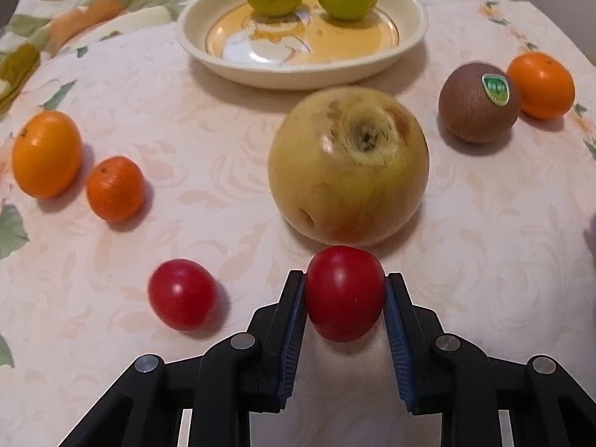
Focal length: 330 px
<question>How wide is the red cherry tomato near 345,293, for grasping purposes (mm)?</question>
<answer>I'd say 27 mm.</answer>
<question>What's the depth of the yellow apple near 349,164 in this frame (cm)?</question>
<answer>Estimated at 11.5 cm.</answer>
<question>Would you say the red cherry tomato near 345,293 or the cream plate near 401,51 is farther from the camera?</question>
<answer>The cream plate, it's more distant.</answer>
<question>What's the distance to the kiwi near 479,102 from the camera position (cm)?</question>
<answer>Looks like 17.1 cm.</answer>
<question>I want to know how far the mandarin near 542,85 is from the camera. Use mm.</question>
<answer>About 193 mm.</answer>
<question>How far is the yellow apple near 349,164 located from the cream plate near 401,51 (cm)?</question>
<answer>Straight line: 11.6 cm.</answer>
